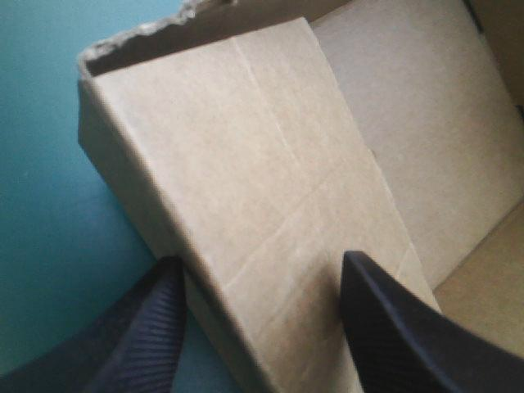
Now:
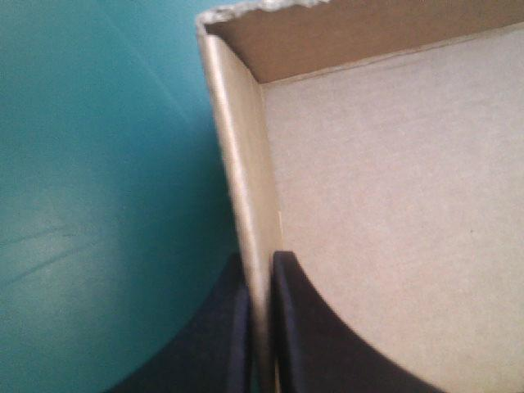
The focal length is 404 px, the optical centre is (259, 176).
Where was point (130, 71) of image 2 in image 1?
[29, 100]
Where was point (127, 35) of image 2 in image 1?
[23, 74]
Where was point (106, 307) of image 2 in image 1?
[30, 307]
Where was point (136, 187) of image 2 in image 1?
[46, 192]
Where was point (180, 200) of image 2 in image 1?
[88, 195]
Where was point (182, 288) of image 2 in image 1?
[103, 273]
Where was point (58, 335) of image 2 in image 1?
out of view
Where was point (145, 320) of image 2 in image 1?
[70, 311]
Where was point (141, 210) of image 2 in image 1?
[53, 210]
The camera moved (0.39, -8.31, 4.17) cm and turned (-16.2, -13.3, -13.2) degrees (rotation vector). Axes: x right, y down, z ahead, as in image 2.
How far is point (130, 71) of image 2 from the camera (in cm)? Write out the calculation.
Match in image 1: (29, 100)
Lens distortion: small
Corrected for the turn = (29, 100) rotated by (16.2, 13.3, 13.2) degrees = (158, -57)
Disparity in y = -57 − 71 = -128 px
Pixels from centre = -57 − 176 = -233 px
Depth = (focal length × move down − pixels from centre × move ahead) ÷ disparity = (404 × (-8.31) − (-233) × 4.17) ÷ (-128) = (-3357.24 − (-971.61)) ÷ (-128) = -2385.63 ÷ (-128) = 18.6 cm
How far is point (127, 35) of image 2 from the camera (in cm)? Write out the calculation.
Match in image 1: (23, 74)
Lens distortion: small
Corrected for the turn = (23, 74) rotated by (16.2, 13.3, 13.2) degrees = (156, -87)
Disparity in y = -87 − 35 = -122 px
Pixels from centre = -87 − 176 = -263 px
Depth = (focal length × move down − pixels from centre × move ahead) ÷ disparity = (404 × (-8.31) − (-263) × 4.17) ÷ (-122) = (-3357.24 − (-1096.71)) ÷ (-122) = -2260.53 ÷ (-122) = 18.5 cm
